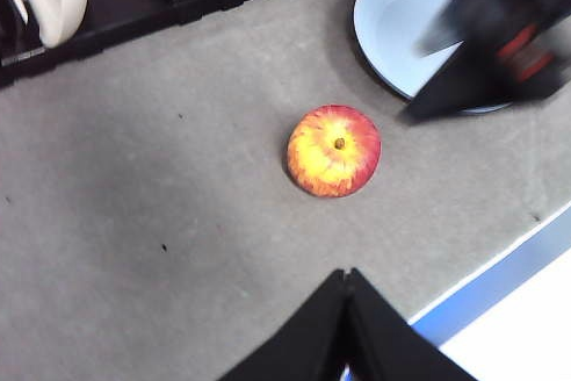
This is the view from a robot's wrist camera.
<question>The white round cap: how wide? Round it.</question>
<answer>not found</answer>
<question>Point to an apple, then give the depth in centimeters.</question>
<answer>(333, 149), 44 centimeters</answer>
